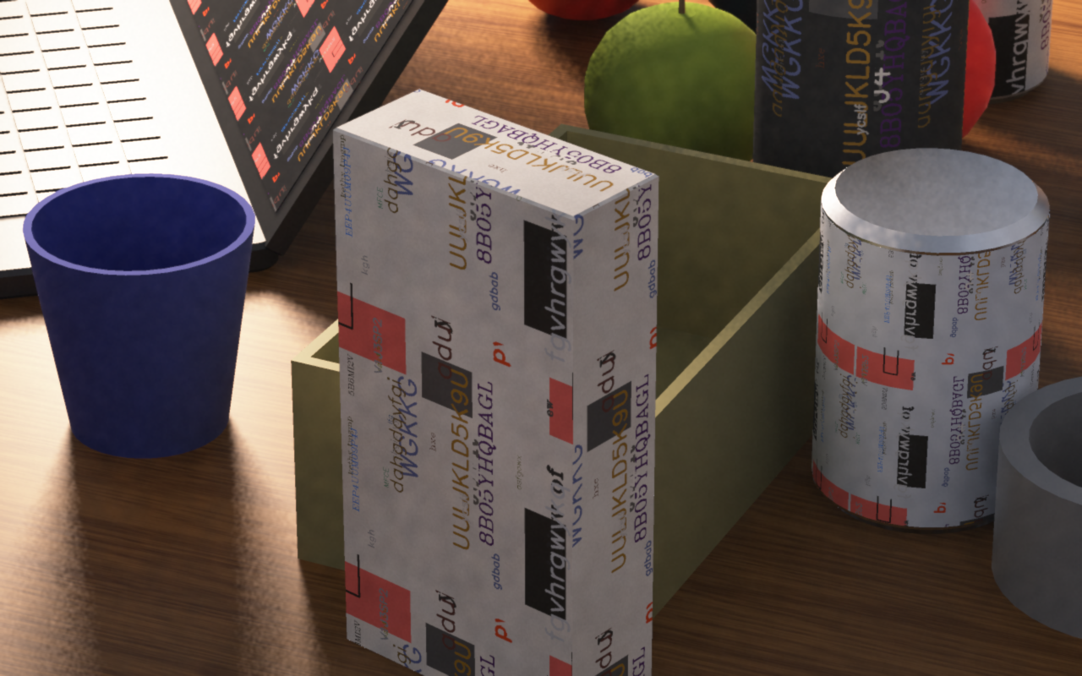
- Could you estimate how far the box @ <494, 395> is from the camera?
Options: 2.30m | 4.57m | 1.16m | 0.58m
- 1.16m
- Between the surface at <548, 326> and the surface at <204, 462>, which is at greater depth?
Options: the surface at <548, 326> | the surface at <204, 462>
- the surface at <204, 462>
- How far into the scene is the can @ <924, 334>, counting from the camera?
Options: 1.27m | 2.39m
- 1.27m
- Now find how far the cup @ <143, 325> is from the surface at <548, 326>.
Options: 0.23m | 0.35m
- 0.23m
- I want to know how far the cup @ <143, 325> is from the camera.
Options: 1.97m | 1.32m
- 1.32m
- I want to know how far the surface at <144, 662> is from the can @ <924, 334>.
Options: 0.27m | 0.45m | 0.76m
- 0.27m
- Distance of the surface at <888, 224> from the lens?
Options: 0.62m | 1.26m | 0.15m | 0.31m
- 1.26m
